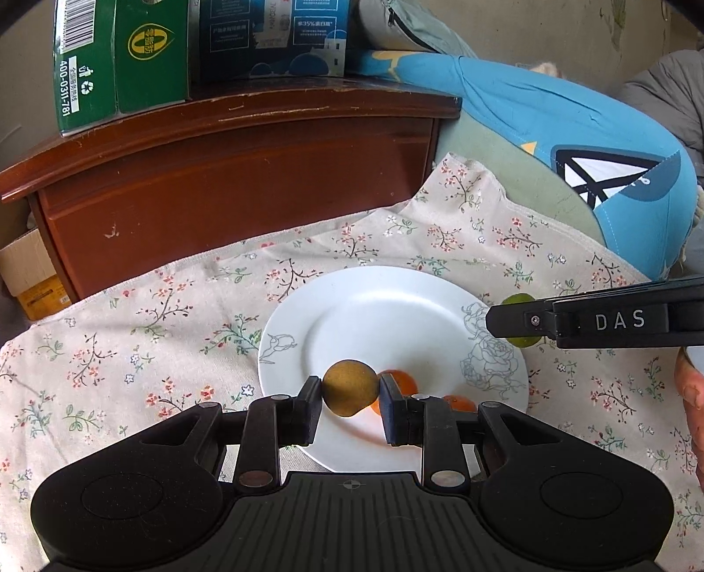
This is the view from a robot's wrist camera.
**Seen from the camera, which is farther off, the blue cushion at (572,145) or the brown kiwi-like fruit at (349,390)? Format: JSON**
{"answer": "blue cushion"}

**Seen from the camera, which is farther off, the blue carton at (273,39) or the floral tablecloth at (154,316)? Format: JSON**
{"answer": "blue carton"}

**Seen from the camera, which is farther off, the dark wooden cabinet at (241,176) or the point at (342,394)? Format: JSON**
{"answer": "dark wooden cabinet at (241,176)"}

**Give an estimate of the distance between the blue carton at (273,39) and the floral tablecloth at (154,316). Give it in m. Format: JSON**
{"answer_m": 0.427}

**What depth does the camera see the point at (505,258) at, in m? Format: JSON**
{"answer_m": 0.358}

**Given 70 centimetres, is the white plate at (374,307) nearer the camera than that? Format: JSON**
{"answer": true}

